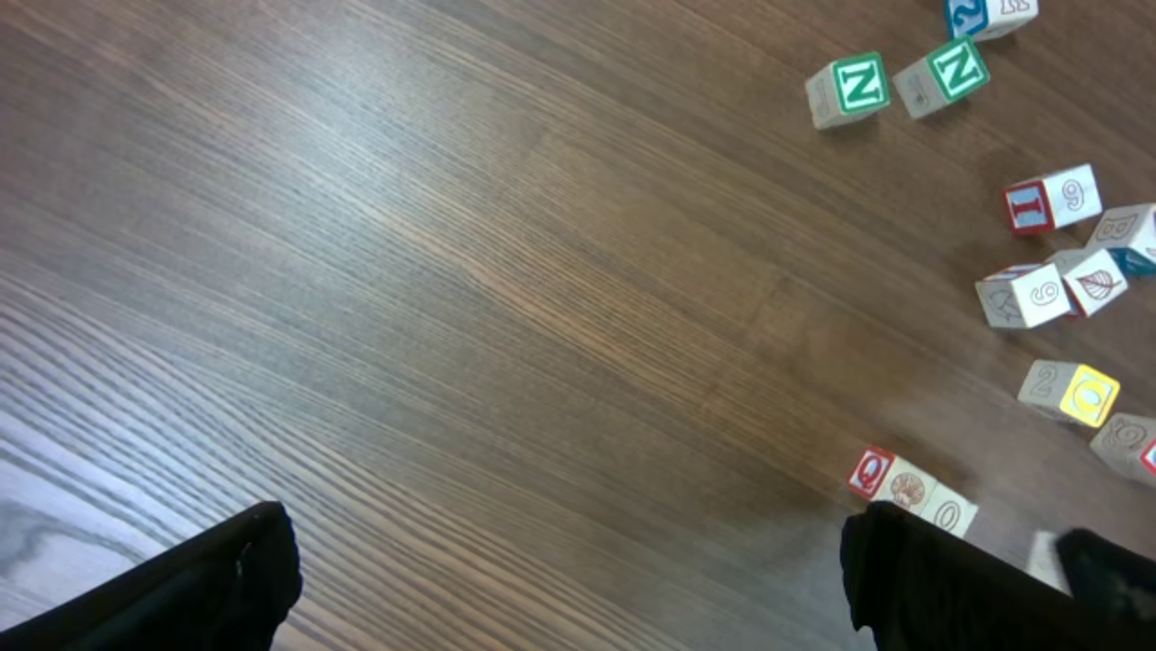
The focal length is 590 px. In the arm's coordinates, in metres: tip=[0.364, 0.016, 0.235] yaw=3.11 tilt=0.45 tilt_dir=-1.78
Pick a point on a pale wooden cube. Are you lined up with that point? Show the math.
Pale wooden cube: at (1021, 292)
Going straight down, the gripper lands at: (541, 378)
Gap right in the picture ≈ 0.274 m
Gap up in the picture ≈ 0.052 m
Picture right, in the arm's axes = (cos(yaw), sin(yaw)) = (cos(3.11), sin(3.11)) = (-1.000, 0.032)
Picture up, in the arm's axes = (-sin(yaw), cos(yaw)) = (-0.032, -1.000)
Move = gap right × picture right + gap up × picture up = 0.274 × (-1.000, 0.032) + 0.052 × (-0.032, -1.000) = (-0.276, -0.043) m
Target = tip + move = (0.364, 0.016) + (-0.276, -0.043) = (0.088, -0.027) m
Distance to move = √((-0.276)² + (-0.043)²) = 0.279 m
Lined up (within 0.02 m)? 0.279 ≥ 0.02, so no
